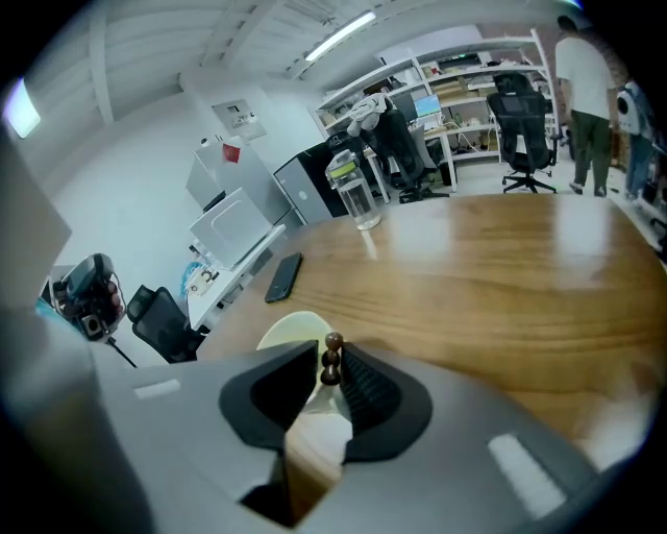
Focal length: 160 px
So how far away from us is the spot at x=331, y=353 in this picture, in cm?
Around 10.0 cm.

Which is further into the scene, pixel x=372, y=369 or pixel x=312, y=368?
Pixel x=312, y=368 is the farther one.

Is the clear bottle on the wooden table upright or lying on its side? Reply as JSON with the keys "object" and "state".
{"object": "clear bottle", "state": "upright"}

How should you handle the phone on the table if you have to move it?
Grip its edges gently; don't press the screen.

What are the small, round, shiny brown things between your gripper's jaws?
They look like brown beads, perhaps part of a bracelet.

